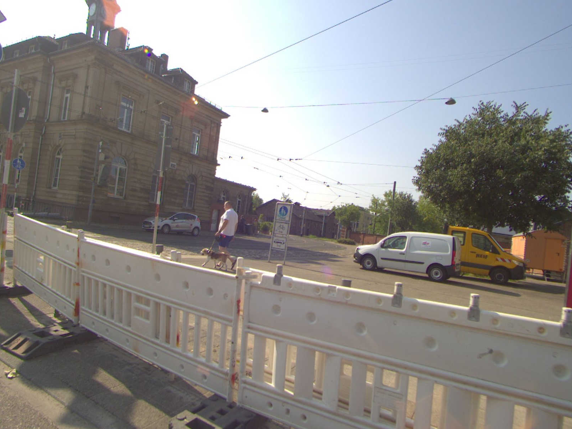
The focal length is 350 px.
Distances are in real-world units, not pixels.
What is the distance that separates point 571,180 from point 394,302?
45.1 feet

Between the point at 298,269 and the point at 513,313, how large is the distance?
6.06 m

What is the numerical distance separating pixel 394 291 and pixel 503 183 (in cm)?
1105

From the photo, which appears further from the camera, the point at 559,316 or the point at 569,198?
the point at 569,198

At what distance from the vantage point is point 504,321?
7180 mm

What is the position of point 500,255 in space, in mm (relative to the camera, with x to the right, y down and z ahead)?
(9501, 1779, 16004)

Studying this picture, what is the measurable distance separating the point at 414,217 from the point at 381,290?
37314 millimetres

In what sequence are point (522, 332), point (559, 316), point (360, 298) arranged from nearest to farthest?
point (522, 332)
point (360, 298)
point (559, 316)

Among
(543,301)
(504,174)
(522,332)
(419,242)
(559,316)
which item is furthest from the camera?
(504,174)

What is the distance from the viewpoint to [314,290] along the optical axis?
7.76 meters

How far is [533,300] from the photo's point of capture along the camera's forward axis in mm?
11662

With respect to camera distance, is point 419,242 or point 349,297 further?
point 419,242

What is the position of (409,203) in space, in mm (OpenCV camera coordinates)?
(15002, -1209, 43768)

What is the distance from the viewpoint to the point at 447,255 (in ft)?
44.5

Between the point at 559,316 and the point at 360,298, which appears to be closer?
the point at 360,298

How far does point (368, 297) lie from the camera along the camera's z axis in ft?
25.6

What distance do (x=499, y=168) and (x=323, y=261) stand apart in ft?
35.2

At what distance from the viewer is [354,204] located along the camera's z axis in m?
56.8

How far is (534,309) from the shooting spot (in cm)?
975

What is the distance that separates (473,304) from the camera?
888 centimetres

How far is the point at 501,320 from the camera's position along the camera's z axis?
23.9ft

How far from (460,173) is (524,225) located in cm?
407

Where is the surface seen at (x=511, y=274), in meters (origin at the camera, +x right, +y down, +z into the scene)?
(9.94, 2.55, 15.97)
